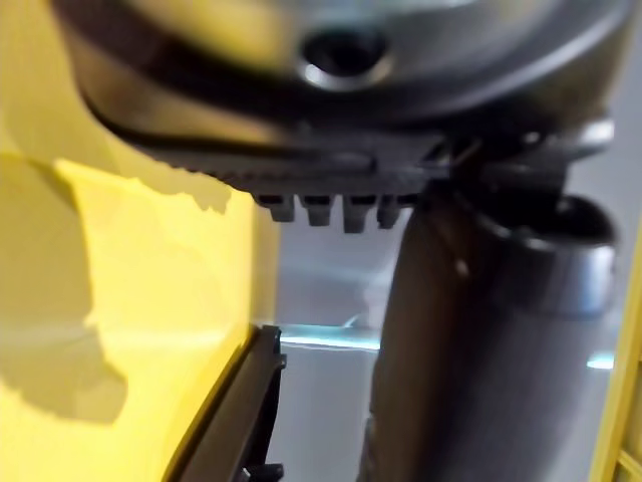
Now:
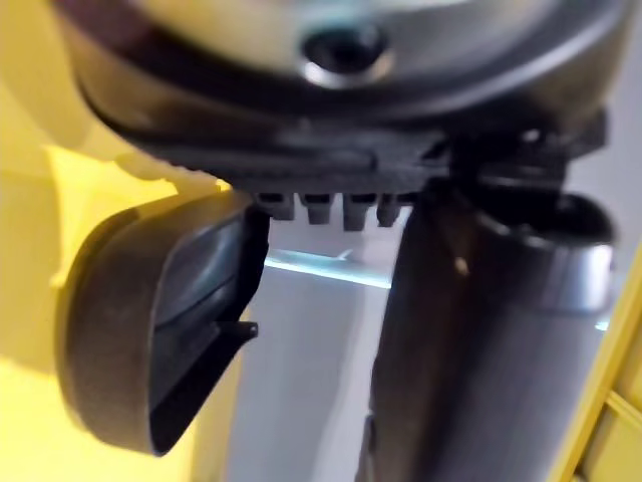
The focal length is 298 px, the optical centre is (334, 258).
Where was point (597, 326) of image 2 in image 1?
on the gripper
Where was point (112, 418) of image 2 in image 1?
out of view
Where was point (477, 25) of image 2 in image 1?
moved
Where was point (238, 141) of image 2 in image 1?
on the gripper
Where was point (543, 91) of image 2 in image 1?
on the gripper
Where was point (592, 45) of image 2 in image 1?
on the gripper
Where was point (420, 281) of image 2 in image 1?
on the gripper
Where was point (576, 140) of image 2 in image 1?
on the gripper
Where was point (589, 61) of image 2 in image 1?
on the gripper
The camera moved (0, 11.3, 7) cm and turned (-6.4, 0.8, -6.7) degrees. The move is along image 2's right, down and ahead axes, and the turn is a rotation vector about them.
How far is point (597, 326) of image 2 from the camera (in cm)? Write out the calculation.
Match in image 1: it moves with the camera, so can't triangulate
Estimated depth ≈ 4.7 cm
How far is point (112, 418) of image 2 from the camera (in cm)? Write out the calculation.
Match in image 1: out of view, so can't triangulate
Estimated depth ≈ 12.5 cm
